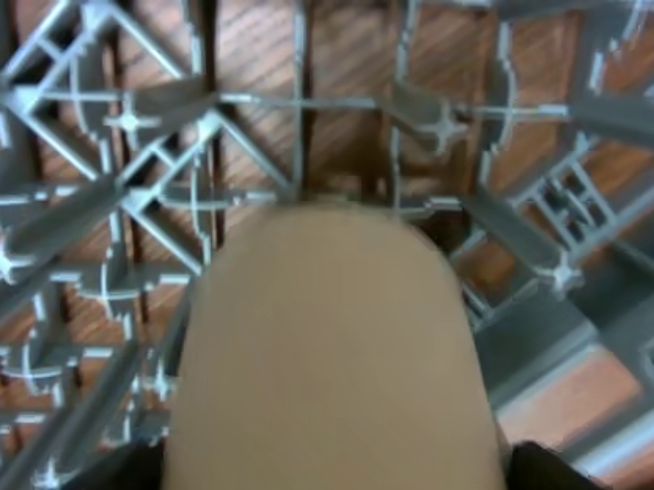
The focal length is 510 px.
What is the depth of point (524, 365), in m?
0.184
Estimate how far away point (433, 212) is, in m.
0.207
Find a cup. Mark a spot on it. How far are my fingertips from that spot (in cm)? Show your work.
Where the fingertips would meet: pixel (330, 467), depth ≈ 9.5 cm
Cup: pixel (329, 377), depth ≈ 7.4 cm
Forward = object depth - fingertip depth = 7.4 - 9.5 = -2.1 cm
Right of the fingertips ≈ 0.0 cm
Down from the fingertips ≈ -2.1 cm
Total distance = √(forward² + right² + down²) = √((-2.1)² + 0.0² + (-2.1)²) = 3.0 cm
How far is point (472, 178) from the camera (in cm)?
20.2
